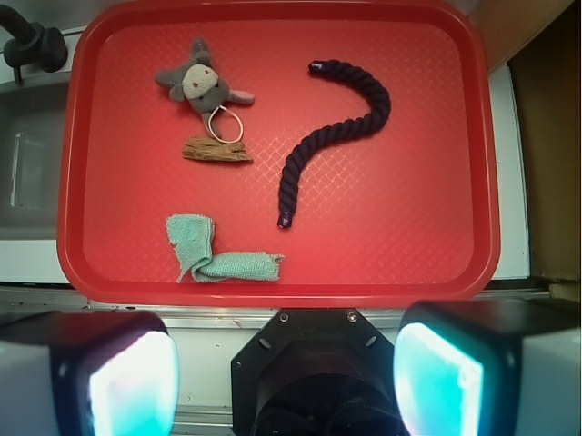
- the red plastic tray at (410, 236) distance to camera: 0.286 metres
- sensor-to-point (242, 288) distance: 0.279 metres
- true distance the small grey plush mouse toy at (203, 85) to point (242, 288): 0.188 metres
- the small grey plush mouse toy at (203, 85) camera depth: 0.265 metres
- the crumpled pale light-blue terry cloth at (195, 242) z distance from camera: 0.265 metres
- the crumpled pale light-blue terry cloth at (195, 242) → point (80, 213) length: 0.131 metres
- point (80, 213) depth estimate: 0.292 metres
